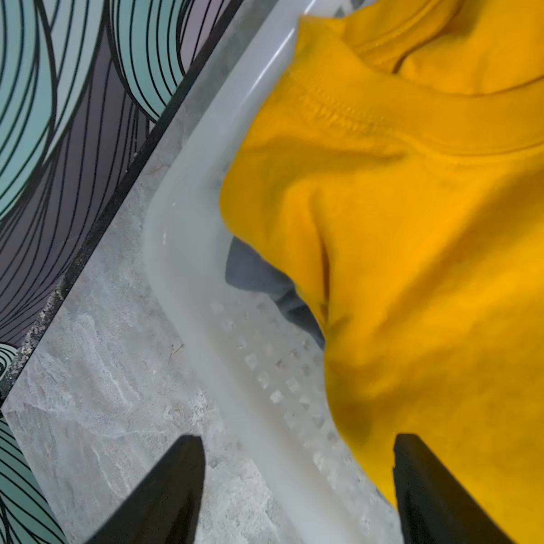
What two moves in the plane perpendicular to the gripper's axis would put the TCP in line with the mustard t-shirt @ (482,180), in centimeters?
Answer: Right: 7.0 centimeters; up: 6.6 centimeters.
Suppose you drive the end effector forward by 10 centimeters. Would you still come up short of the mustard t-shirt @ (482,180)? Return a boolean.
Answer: False
